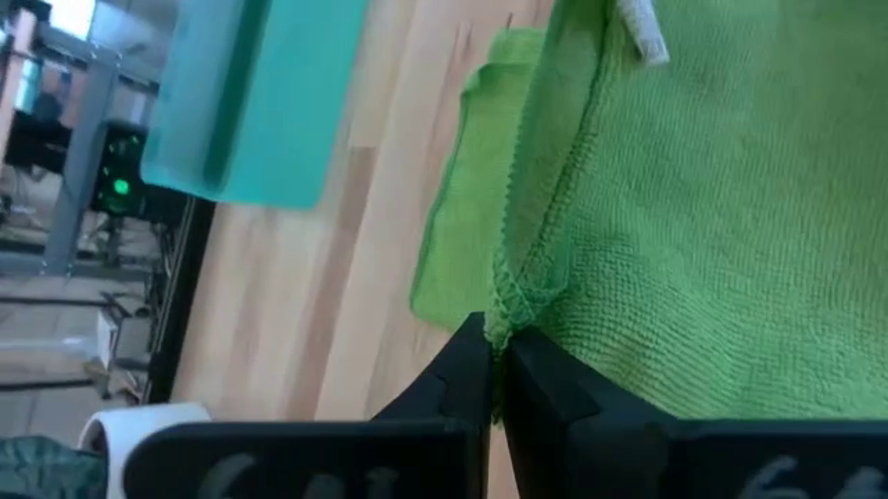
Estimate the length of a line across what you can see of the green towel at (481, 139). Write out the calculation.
Physical span ≈ 15.9 cm
Opposite edges: (444, 326), (504, 31)
Span in pixels = √((504 - 444)² + (326 - 31)²) = 301 px
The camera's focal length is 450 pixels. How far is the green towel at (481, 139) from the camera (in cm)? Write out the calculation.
Distance = focal length · physical span / span in pixels = 450 · 15.9 / 301 = 23.8 cm
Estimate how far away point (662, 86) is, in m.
0.16
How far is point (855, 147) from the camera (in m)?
0.14
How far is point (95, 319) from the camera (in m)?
2.74
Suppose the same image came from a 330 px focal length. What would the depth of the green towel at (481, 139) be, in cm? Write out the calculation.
Distance = focal length · physical span / span in pixels = 330 · 15.9 / 301 = 17.4 cm
